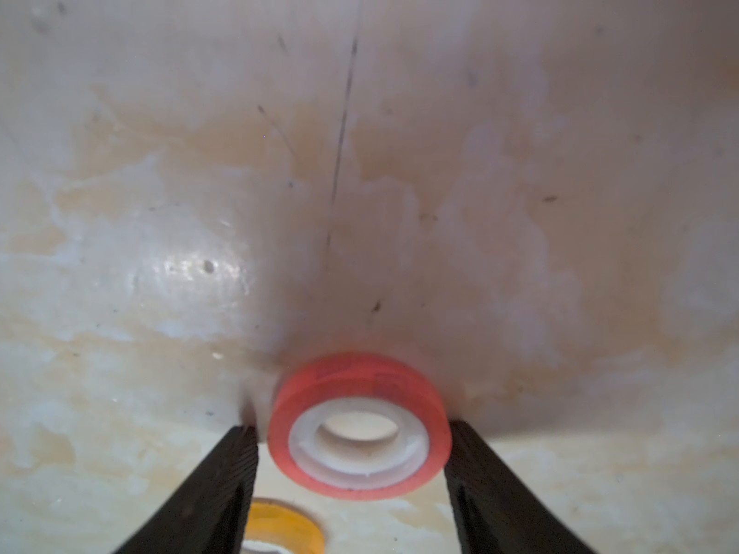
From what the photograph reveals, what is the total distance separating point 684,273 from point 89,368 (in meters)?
0.158

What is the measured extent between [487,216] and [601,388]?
64mm

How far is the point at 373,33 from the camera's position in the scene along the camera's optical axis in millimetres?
54

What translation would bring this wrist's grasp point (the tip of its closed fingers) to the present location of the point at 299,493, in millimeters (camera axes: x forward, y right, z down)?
(18, -19, 25)

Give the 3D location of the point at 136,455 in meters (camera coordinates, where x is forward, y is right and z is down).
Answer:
(0.101, -0.080, 0.057)

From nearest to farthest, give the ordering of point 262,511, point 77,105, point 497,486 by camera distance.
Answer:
point 77,105 < point 497,486 < point 262,511

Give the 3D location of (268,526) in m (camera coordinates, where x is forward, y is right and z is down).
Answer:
(0.113, -0.038, 0.086)

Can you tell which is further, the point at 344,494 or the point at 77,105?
the point at 344,494

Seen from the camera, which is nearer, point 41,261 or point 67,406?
point 41,261

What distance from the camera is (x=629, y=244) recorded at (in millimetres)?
76

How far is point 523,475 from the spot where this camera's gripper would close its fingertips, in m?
0.064

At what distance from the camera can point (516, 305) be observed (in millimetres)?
82

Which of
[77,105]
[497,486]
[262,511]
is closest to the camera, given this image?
[77,105]

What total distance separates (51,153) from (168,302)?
0.037 metres

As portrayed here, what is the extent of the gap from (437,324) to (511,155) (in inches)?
1.59

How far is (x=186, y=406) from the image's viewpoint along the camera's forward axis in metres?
0.092

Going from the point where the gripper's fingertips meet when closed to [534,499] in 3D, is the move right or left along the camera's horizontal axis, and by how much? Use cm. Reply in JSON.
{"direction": "right", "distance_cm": 4.3}

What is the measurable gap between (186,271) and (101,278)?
0.85 inches

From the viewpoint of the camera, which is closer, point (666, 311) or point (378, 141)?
point (378, 141)

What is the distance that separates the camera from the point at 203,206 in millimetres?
65

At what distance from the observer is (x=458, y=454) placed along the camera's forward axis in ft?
0.306

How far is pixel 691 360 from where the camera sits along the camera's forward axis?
93 millimetres

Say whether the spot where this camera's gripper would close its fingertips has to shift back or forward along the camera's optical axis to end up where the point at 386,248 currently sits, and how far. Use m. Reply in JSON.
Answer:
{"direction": "back", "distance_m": 0.023}

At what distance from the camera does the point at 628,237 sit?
0.075m

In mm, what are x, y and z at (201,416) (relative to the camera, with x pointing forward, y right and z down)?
(94, -53, 41)

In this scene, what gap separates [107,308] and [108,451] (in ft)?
0.190

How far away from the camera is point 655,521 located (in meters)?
0.130
